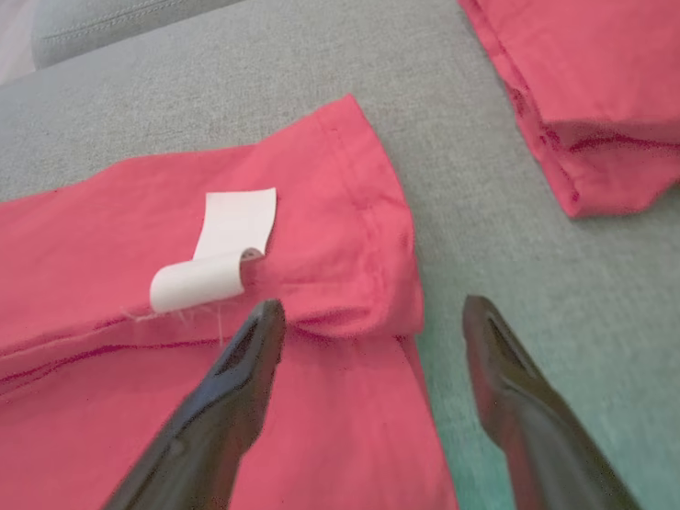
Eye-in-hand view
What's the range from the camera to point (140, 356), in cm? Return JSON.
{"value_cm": 14.8}
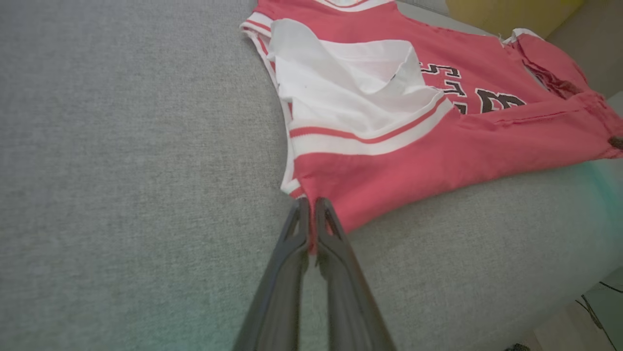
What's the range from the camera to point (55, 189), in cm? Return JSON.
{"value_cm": 10.0}
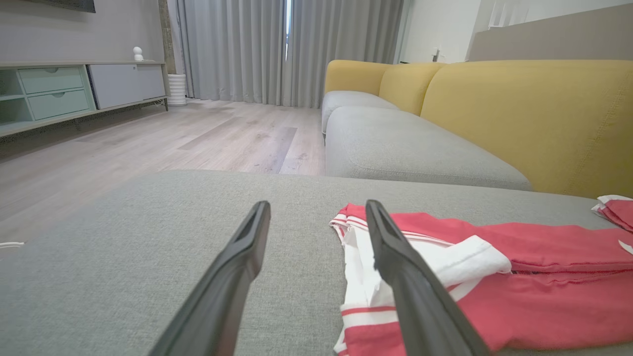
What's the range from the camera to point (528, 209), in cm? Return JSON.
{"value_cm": 38.5}
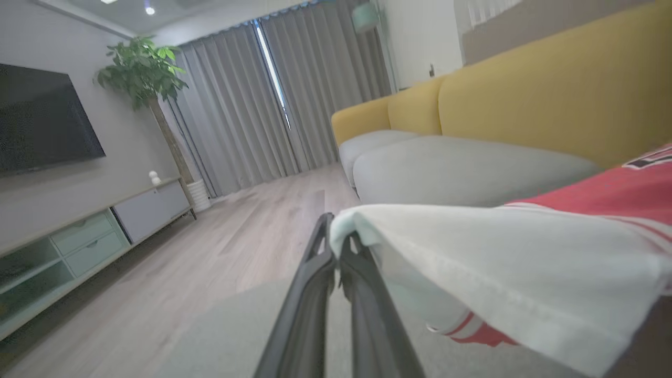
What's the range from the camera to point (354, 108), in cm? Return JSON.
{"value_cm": 270.7}
